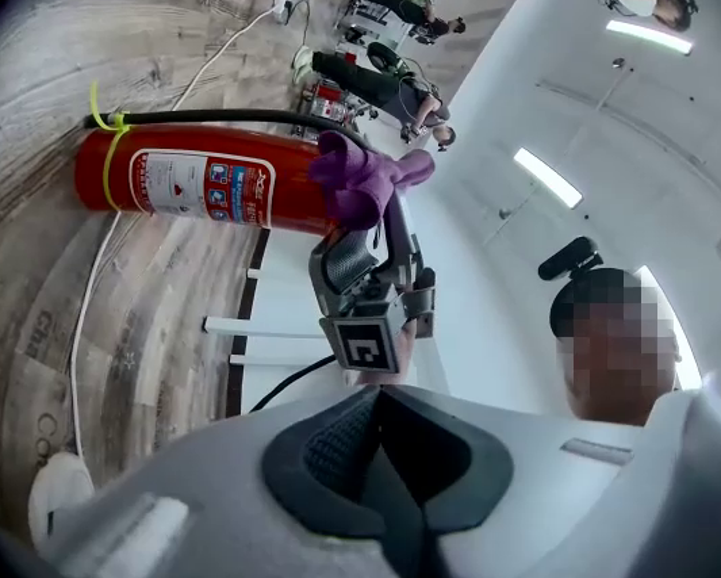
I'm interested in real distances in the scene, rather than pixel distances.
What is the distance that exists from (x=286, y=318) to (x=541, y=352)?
275.1 cm

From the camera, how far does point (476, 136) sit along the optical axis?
2.866 m

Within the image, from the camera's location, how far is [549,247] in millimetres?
1961

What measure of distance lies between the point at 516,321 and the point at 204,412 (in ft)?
9.873

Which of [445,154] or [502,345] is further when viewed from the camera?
[445,154]

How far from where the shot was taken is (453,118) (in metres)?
2.640

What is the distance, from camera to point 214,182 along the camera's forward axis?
19.0 centimetres

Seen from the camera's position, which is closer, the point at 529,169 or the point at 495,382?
the point at 495,382

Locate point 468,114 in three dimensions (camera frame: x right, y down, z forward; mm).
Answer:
(1780, -2987, 2552)

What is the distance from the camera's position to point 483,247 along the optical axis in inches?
113.63

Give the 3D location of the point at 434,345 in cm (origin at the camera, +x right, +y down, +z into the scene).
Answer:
(58.9, 45.7, 153.5)

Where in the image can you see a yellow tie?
(121,125)

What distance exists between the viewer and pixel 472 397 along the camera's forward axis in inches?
53.99

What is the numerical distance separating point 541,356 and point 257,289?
3031 mm

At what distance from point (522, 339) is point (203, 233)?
2.996 metres

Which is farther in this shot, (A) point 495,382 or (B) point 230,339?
(A) point 495,382

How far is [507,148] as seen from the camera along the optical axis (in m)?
2.528

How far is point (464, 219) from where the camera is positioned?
3.306 m
